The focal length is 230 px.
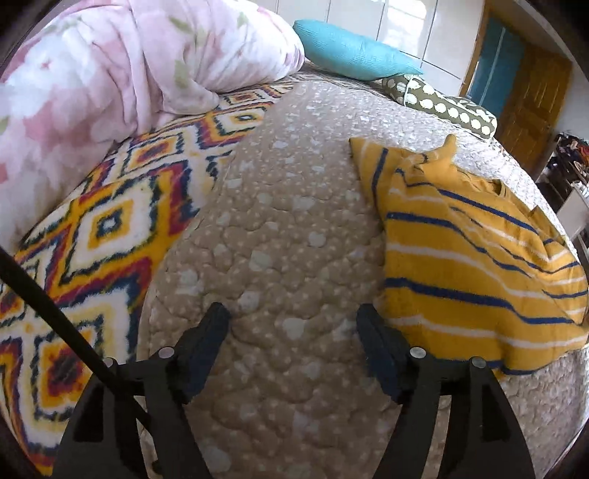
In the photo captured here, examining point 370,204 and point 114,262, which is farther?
point 370,204

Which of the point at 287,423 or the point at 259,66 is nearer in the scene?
the point at 287,423

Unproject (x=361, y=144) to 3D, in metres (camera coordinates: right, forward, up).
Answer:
(0.073, 0.216, 0.109)

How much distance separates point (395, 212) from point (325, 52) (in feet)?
2.005

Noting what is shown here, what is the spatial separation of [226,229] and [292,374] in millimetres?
97

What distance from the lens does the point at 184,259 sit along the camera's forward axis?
126 millimetres

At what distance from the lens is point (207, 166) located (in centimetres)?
19.3

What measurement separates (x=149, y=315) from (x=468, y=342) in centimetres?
17.3

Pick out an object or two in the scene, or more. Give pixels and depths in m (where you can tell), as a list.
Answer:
- wooden door (529, 103)
- teal pillow (352, 51)
- green dotted pillow (441, 100): 0.449 m
- beige quilted bedspread (286, 221): 0.154 m
- bright diamond-patterned blanket (110, 221): 0.141 m
- pink floral duvet (110, 66)

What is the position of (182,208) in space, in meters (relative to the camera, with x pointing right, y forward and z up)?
(-0.084, 0.156, 0.029)

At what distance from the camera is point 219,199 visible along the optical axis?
0.524 feet

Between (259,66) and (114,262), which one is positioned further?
(259,66)

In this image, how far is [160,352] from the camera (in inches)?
2.68

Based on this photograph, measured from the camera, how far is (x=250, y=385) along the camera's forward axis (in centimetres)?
9.0

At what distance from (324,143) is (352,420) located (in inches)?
10.05

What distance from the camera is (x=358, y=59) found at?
457 millimetres

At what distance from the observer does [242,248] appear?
0.137 m

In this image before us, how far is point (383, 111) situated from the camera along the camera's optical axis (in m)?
0.378
